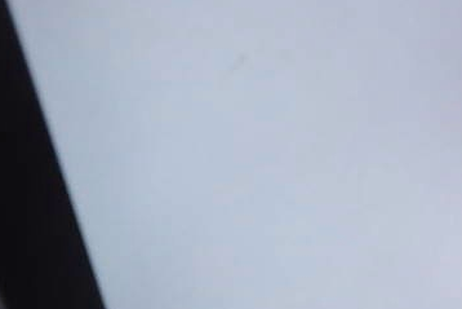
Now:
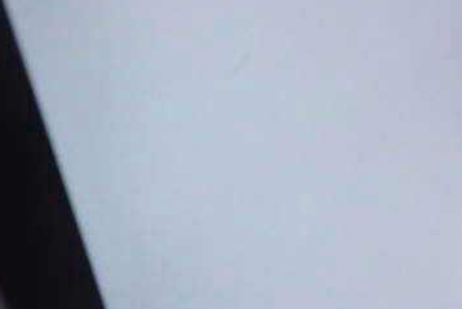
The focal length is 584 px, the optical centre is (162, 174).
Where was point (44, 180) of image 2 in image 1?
moved
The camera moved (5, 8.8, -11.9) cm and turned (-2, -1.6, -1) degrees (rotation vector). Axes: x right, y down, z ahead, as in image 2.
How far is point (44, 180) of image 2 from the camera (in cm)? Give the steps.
Same point in image 1: it moved, so can't triangulate
Depth by eye ≈ 8.2 cm
